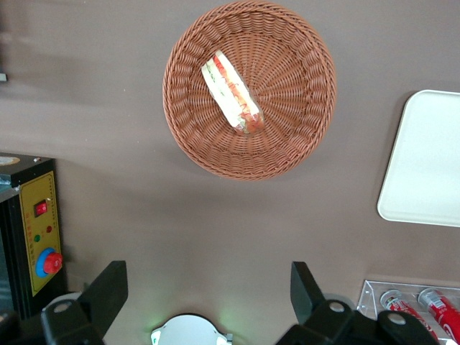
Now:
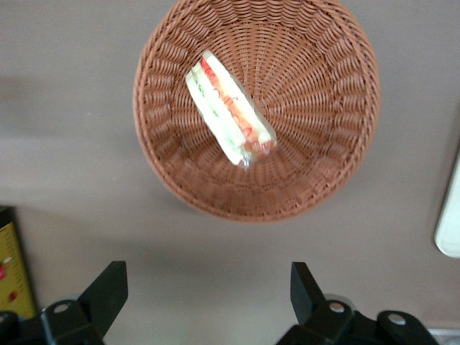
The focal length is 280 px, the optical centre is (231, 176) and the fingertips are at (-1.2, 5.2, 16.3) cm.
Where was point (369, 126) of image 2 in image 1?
[329, 114]
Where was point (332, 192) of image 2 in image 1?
[300, 160]
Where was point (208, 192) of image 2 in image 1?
[210, 155]
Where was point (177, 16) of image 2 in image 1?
[200, 25]
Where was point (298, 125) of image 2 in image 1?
[280, 110]
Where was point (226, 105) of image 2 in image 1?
[230, 88]
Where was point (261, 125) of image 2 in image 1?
[253, 104]
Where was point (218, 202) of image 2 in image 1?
[217, 162]
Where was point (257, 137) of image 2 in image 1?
[250, 111]
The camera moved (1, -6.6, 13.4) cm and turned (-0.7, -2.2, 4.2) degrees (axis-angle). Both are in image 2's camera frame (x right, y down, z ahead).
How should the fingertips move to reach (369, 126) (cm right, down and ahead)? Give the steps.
Match in image 1: (329, 114)
Lens distortion: small
Without the rotation = (329, 114) rotated by (0.7, 2.2, -4.2) degrees = (336, 102)
Parallax in x = 336 - 369 = -33 px
Pixels from centre = 336 - 231 = 105 px
Depth = (focal length * move right - pixels from centre * move ahead) / parallax = (280 * 1 - 105 * 13.4) / (-33) = (280 - 1407) / (-33) = -1127 / (-33) = 34.2 cm
Right of the camera = (x - centre x) * depth / focal length = (369 - 231) * 34.2 / 280 = 16.9 cm
Down from the camera = (y - centre y) * depth / focal length = (126 - 176) * 34.2 / 280 = -6.1 cm
From the fingertips = (right, down, depth) - fingertips = (16.9, -6.1, 34.2) - (-1.2, 5.2, 16.3) = (18.1, -11.3, 17.9) cm
Would the fingertips close on that exact spot? no
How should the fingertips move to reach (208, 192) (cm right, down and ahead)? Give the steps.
Match in image 1: (210, 155)
Lens distortion: small
Without the rotation = (210, 155) rotated by (0.7, 2.2, -4.2) degrees = (219, 153)
Parallax in y = 153 - 192 = -39 px
Pixels from centre = 153 - 176 = -23 px
Depth = (focal length * move down - pixels from centre * move ahead) / parallax = (280 * (-6.6) - (-23) * 13.4) / (-39) = (-1848 - (-308.2)) / (-39) = -1539.8 / (-39) = 39.5 cm
Right of the camera ≈ -3.4 cm
Down from the camera ≈ 2.4 cm
From the fingertips = (right, down, depth) - fingertips = (-3.4, 2.4, 39.5) - (-1.2, 5.2, 16.3) = (-2.2, -2.8, 23.2) cm
Would the fingertips close on that exact spot? no
